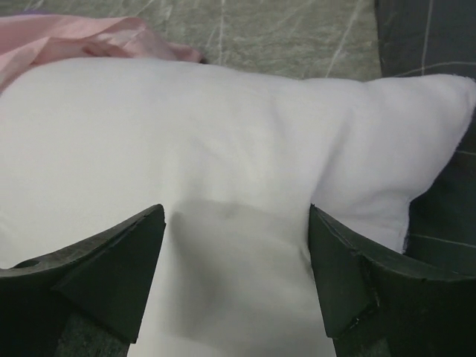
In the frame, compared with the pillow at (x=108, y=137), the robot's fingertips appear lower.
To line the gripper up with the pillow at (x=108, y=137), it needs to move 0.08 m left.
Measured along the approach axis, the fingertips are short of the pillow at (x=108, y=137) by 0.06 m.
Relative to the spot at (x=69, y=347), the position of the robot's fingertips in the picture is higher.
